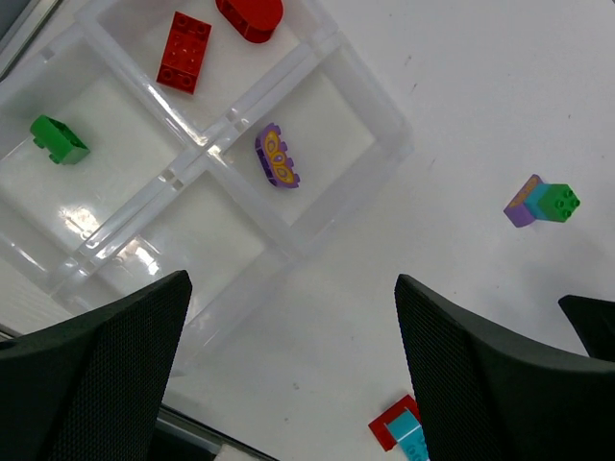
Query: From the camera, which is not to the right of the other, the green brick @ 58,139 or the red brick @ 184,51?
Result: the green brick
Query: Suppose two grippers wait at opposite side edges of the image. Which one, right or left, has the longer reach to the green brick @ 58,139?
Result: right
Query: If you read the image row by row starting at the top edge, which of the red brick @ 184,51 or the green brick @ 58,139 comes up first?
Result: the red brick
